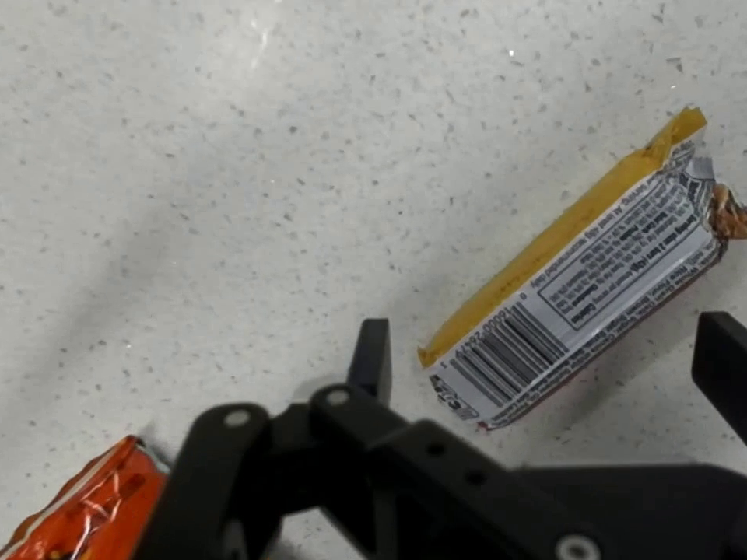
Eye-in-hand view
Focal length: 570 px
How wide is the silver label, so I know how far to open the claw?
1. 1.9 cm
2. 3.4 cm
2
what length is the silver label
1. 11.2 cm
2. 4.5 cm
3. 7.1 cm
1
Estimate the distance from the camera to the silver label.
1. 9.5 cm
2. 17.9 cm
2
